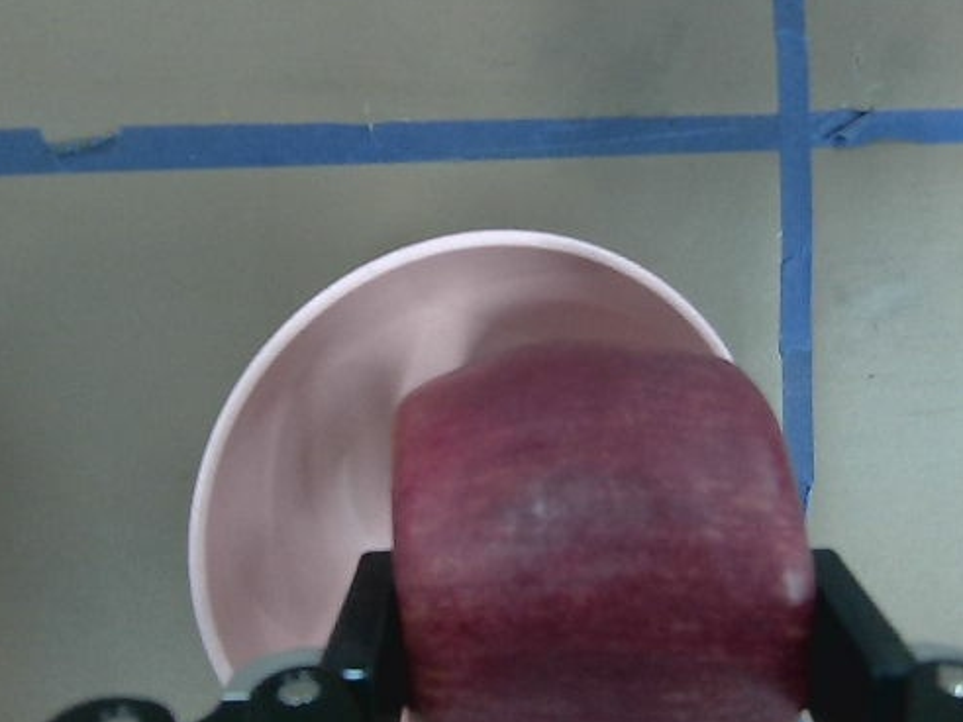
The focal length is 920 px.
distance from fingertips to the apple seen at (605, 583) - 30 millimeters
